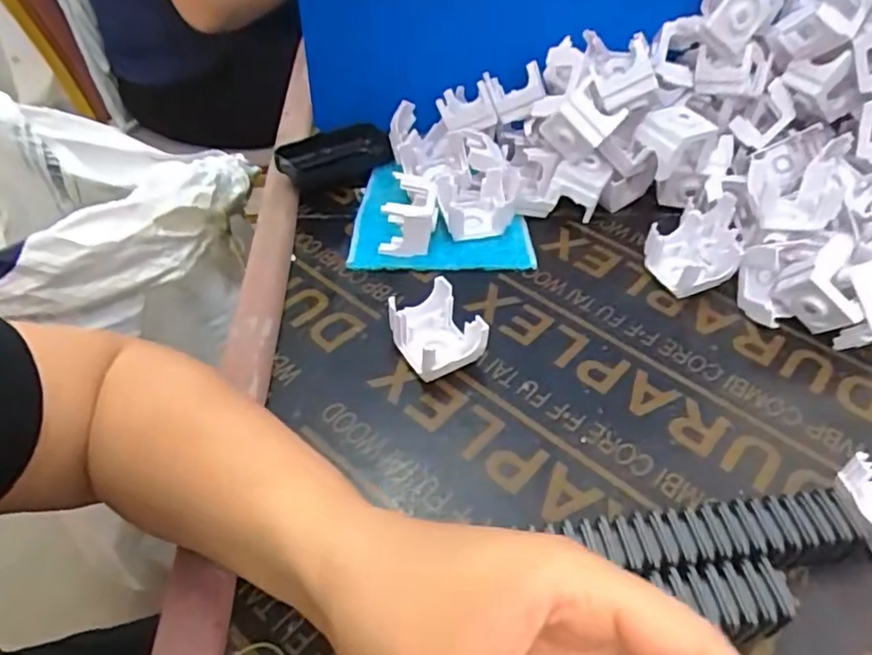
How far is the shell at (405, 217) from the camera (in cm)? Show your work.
Endpoints: (407, 174), (407, 257)
True span ~ 6.6 cm
Span in pixels = 257 - 174 = 83 px
Focal length ~ 610 px
Depth = focal length * true span / span in pixels = 610 * 6.6 / 83 = 48.5 cm
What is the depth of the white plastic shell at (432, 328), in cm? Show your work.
Endpoints: (437, 276), (476, 360)
True span ~ 6.2 cm
Span in pixels = sqrt((476 - 437)**2 + (360 - 276)**2) = 93 px
Depth = focal length * true span / span in pixels = 610 * 6.2 / 93 = 40.7 cm
